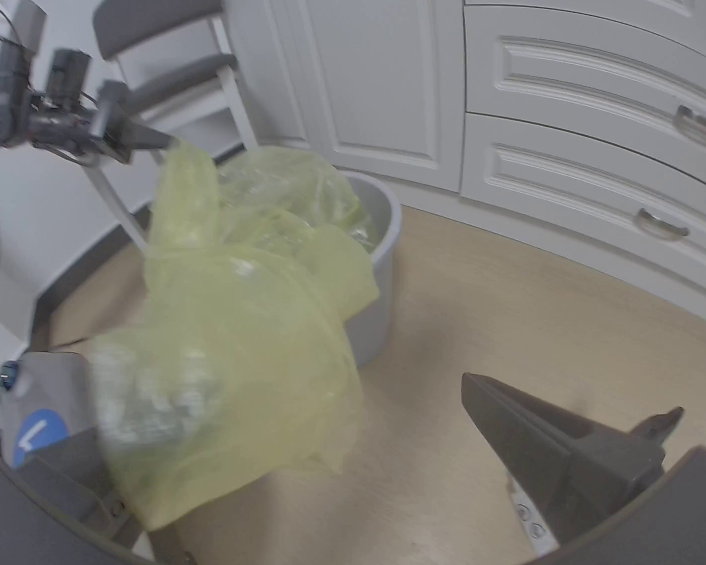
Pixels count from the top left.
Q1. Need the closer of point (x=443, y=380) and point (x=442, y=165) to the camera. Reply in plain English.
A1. That would be point (x=443, y=380).

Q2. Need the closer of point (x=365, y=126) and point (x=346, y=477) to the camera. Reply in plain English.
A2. That would be point (x=346, y=477).

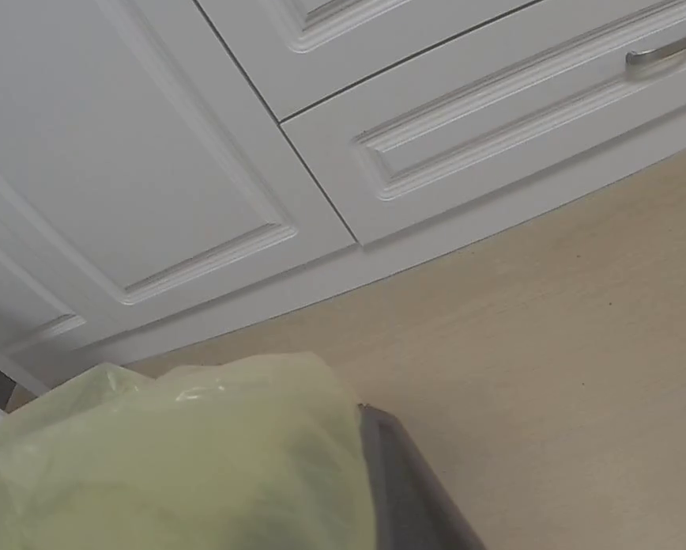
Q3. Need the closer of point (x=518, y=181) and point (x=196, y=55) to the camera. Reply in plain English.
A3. That would be point (x=196, y=55).

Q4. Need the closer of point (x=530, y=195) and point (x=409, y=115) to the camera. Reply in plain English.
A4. That would be point (x=409, y=115).

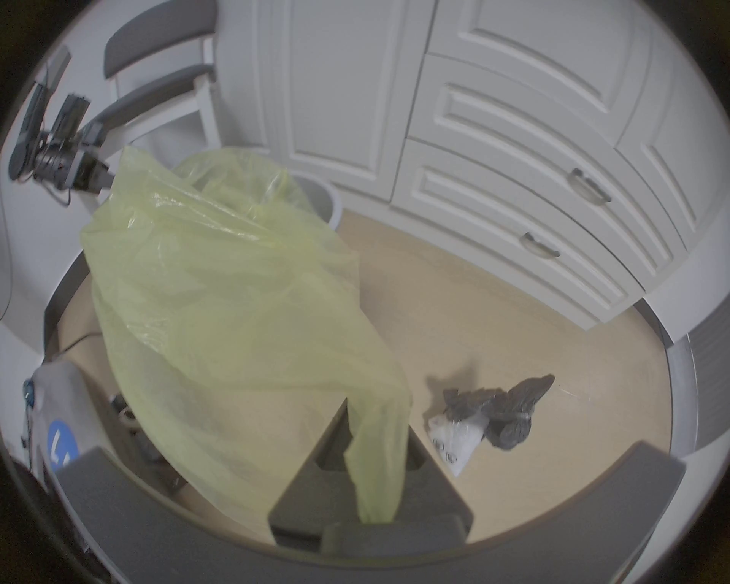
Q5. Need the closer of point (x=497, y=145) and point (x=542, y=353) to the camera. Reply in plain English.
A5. That would be point (x=497, y=145).

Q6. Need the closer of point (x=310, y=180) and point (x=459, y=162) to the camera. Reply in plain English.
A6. That would be point (x=310, y=180).

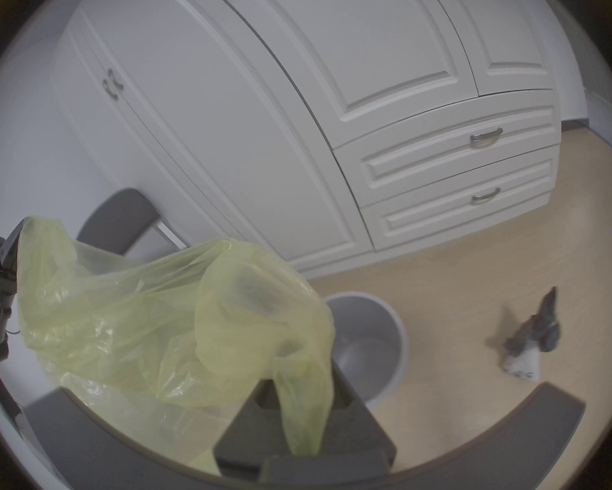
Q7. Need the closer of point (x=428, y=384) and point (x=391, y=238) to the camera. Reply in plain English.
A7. That would be point (x=428, y=384).

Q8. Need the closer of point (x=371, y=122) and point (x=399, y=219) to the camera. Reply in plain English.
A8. That would be point (x=371, y=122).

